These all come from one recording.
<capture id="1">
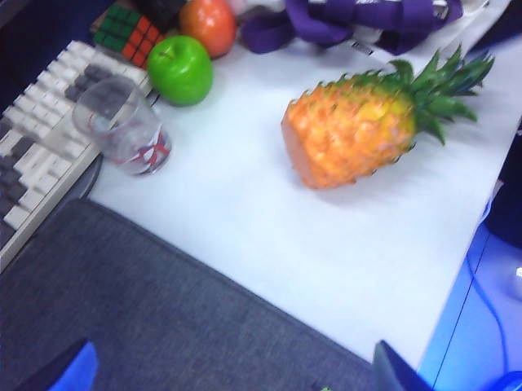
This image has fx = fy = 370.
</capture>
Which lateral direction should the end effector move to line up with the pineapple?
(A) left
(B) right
B
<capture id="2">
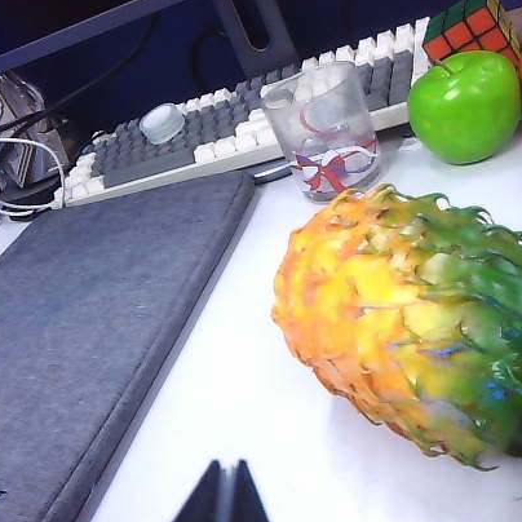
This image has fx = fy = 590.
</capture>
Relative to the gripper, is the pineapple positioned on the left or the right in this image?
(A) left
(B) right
B
